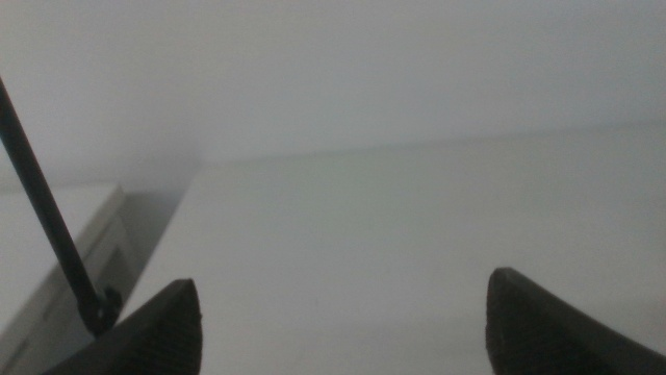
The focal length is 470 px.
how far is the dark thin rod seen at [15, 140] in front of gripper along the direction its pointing 11 inches along the approach axis.
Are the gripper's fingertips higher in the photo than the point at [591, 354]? Yes.
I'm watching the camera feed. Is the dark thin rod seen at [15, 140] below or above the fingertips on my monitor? The dark thin rod seen at [15, 140] appears above the fingertips in the frame.
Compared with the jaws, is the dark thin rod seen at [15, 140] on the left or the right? The answer is left.
